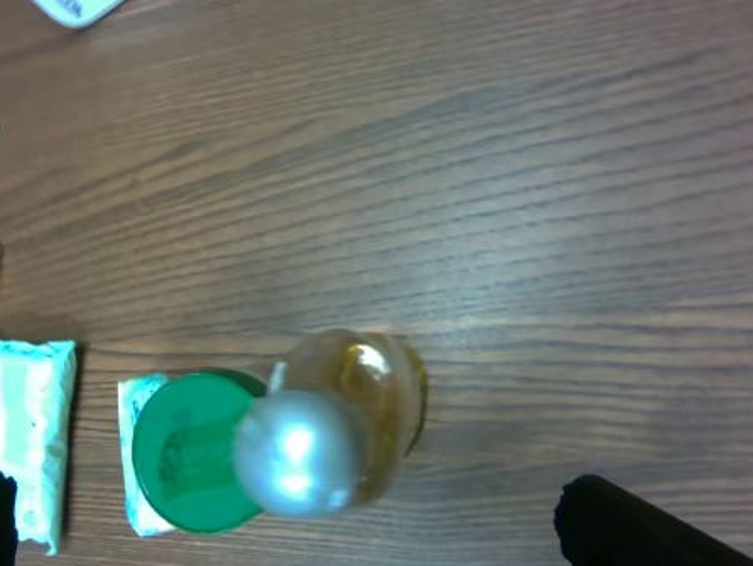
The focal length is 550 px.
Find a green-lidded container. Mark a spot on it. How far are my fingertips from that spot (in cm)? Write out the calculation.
Where the fingertips would meet: at (301, 502), depth ~ 9.5 cm
Green-lidded container: at (196, 408), depth ~ 22.4 cm
Forward = object depth - fingertip depth = 22.4 - 9.5 = 12.9 cm
Right of the fingertips ~ -4.3 cm
Down from the fingertips ~ 0.9 cm
Distance = sqrt(forward**2 + right**2 + down**2) = sqrt(12.9**2 + (-4.3)**2 + 0.9**2) = 13.6 cm
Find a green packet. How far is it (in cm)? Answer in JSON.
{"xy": [16, 382], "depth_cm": 31.9}
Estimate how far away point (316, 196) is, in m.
0.305
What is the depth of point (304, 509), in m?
0.129
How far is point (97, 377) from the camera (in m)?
0.337
